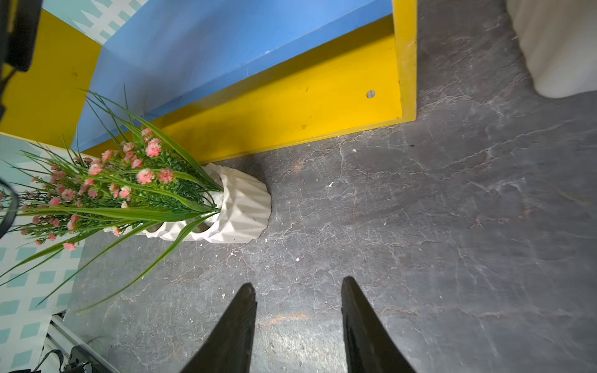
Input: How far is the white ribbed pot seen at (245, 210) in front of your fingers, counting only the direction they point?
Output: 144 millimeters.
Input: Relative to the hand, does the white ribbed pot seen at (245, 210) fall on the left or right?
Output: Left.
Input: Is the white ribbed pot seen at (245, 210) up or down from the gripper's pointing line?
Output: Down.
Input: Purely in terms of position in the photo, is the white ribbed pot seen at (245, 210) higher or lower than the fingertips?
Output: Higher.
